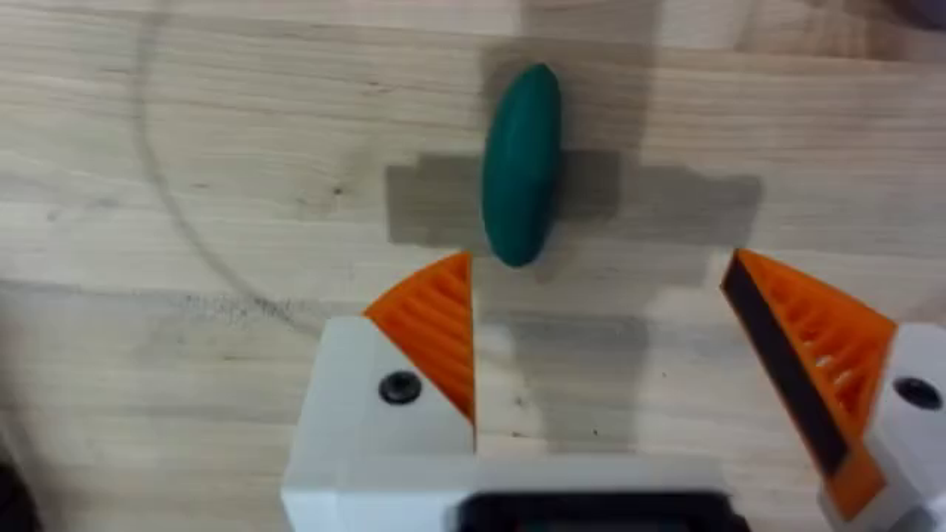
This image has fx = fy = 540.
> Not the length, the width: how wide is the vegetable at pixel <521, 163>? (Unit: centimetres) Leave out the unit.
3.5
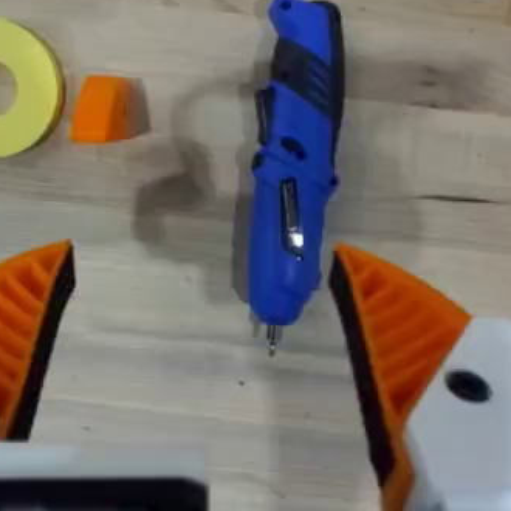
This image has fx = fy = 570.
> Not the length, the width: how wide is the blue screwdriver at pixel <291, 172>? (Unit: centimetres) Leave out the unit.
5.3
